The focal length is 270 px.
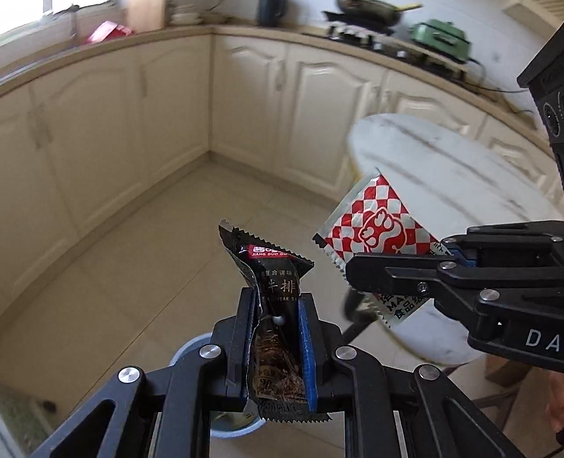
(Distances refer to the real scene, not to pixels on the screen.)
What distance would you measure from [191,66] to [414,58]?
103.7 cm

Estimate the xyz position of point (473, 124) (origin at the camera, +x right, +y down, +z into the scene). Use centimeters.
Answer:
(75.3, -41.0, 85.3)

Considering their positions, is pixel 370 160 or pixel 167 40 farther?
pixel 167 40

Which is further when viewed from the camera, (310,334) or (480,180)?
(480,180)

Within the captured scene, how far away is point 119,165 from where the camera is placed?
1049 millimetres

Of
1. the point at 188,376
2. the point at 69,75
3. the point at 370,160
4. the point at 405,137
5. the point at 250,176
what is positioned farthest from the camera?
the point at 250,176

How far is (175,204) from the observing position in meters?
1.35

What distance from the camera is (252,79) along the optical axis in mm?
1245

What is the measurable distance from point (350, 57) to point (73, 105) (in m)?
1.07

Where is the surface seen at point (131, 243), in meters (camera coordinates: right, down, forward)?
(-0.677, 0.066, 1.131)

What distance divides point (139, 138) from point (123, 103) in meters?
0.20

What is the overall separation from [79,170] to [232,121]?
34.33 inches

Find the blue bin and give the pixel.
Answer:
(239,424)

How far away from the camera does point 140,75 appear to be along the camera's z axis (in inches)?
35.53

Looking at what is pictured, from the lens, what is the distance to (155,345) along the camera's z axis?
0.83m

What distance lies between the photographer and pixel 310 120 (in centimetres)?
123.9

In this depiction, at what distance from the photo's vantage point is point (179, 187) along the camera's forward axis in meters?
1.45

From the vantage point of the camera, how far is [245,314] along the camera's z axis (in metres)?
0.10

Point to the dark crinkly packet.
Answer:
(274, 318)
